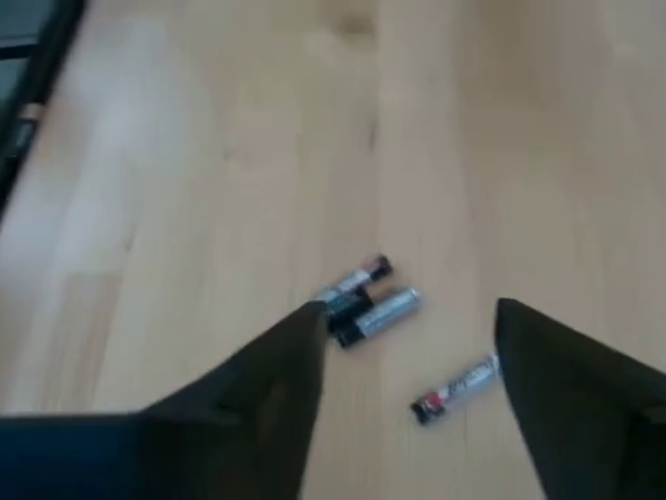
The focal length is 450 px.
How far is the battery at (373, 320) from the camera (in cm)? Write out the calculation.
Physical span ≈ 4.3 cm
Opposite edges: (339, 341), (418, 294)
Span in pixels = √((418 − 339)² + (341 − 294)²) = 92 px
Depth = focal length × physical span ÷ span in pixels = 450 × 4.3 ÷ 92 = 21.0 cm
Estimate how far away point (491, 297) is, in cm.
21.5
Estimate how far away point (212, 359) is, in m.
0.221
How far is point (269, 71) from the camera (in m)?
0.296
